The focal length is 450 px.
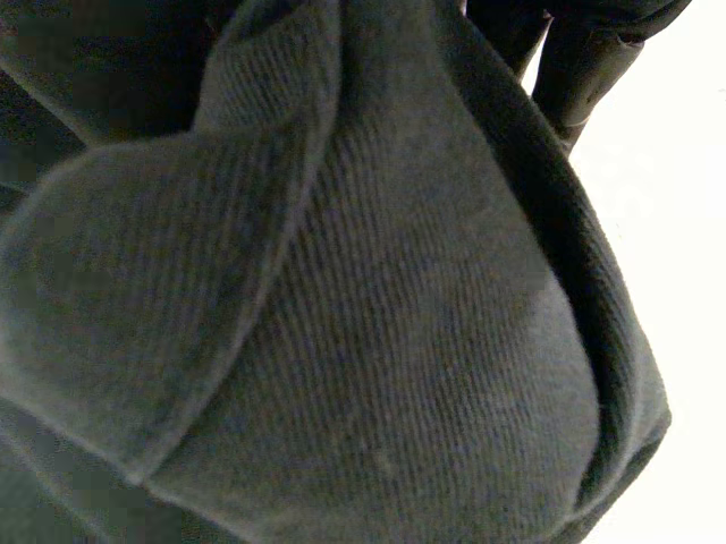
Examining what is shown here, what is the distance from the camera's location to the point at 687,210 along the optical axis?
49.0 centimetres

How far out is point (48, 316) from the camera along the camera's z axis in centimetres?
7.1

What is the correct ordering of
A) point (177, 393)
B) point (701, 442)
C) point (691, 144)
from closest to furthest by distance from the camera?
point (177, 393)
point (701, 442)
point (691, 144)

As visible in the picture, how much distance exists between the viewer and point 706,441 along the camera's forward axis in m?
0.409

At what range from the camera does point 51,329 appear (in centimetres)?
7.1

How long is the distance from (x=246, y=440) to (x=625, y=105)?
2.050ft

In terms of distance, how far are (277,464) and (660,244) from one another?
52.6cm

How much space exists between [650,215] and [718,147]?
0.433ft

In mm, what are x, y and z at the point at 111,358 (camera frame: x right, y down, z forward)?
(-39, 14, 70)

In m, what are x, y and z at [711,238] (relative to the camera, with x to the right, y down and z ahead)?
(0.380, -0.032, 0.477)

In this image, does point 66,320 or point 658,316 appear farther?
point 658,316

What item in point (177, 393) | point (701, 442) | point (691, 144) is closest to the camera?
point (177, 393)

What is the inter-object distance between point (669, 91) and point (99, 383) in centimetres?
68.0

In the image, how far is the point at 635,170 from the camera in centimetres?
51.0

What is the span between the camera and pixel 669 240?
0.477 meters

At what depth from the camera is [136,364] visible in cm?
7.0

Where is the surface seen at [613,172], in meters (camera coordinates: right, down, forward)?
(0.292, -0.110, 0.509)

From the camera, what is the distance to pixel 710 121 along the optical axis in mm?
528

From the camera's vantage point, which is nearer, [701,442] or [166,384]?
[166,384]

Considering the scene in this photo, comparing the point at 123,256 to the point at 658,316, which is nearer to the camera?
the point at 123,256

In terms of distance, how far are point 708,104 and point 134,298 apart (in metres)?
0.684

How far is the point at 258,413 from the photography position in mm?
76
